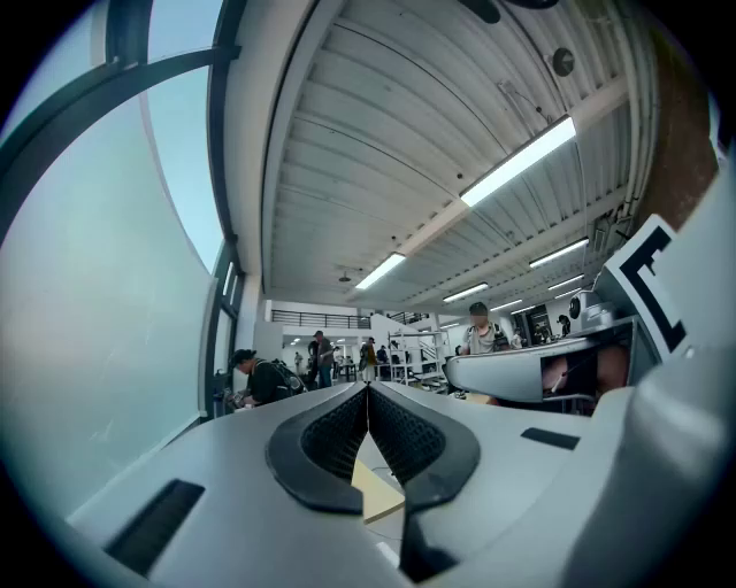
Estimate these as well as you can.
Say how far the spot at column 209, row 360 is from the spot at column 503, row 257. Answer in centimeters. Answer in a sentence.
Measured in 3D, the distance from the spot at column 209, row 360 to the spot at column 503, row 257 is 445.7 centimeters.
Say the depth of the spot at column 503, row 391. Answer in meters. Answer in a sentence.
From the lens, the spot at column 503, row 391 is about 0.087 meters away.
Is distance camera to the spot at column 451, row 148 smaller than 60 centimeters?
nope
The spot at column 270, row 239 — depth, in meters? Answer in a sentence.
The estimated depth of the spot at column 270, row 239 from the camera is 1.948 meters.
